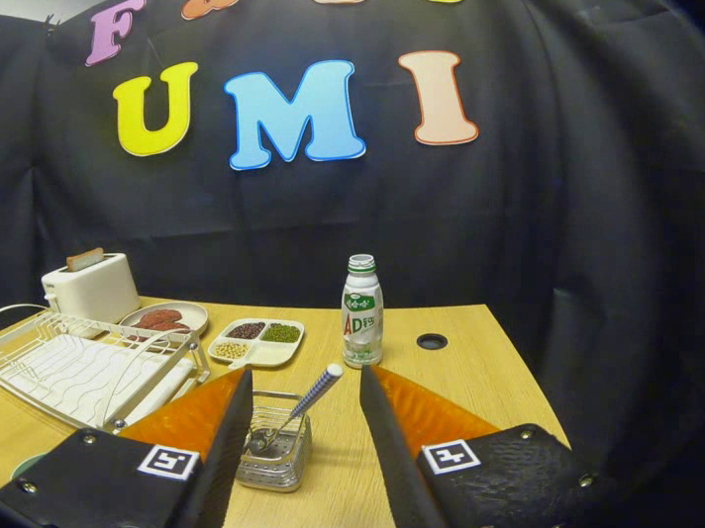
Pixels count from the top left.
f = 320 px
[request] how far past the spoon at (299,411) is the white bottle at (361,310), depth-wise
[reply] ~19.5 cm
[request] the camera and the pale wooden table at (456,371) less than 74 cm apart? True or false?
[reply] True
[request] Can you tell how far the white toaster at (90,286) is from the camera?
[reply] ~49.8 cm
[request] What distance is there between the point at (370,232) and the spoon at (299,411)?
[reply] ~55.8 cm
[request] What's the camera's distance to the point at (326,285)?
[reply] ~79.2 cm
[request] what is distance of the point at (204,447) to the camera
[reply] ~7.5 cm
[request] How far does the camera sit from the point at (81,409)?
[reply] ~29.3 cm
